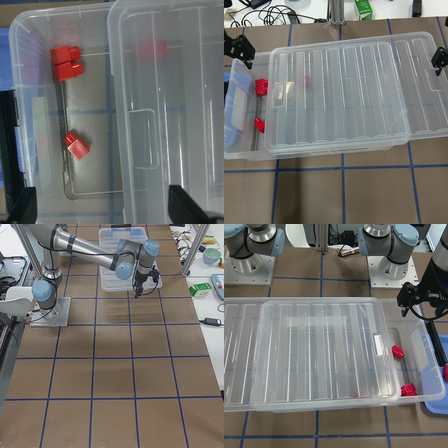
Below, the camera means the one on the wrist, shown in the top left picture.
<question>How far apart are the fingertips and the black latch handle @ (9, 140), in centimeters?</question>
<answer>18.9</answer>
